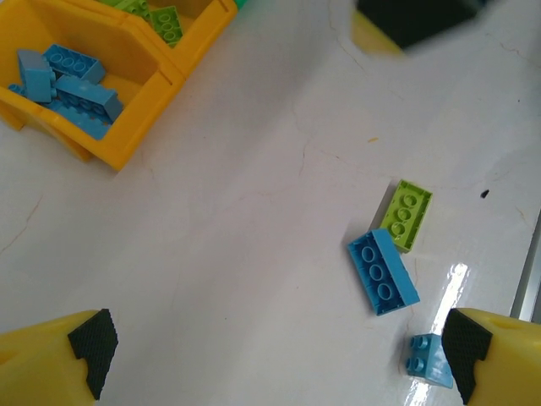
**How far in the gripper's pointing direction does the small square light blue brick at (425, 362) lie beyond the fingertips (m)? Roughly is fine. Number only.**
0.10

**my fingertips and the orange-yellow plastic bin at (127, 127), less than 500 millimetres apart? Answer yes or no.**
yes

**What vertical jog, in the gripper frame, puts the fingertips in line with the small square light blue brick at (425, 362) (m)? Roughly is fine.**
0.13 down

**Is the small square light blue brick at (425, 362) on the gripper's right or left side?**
right

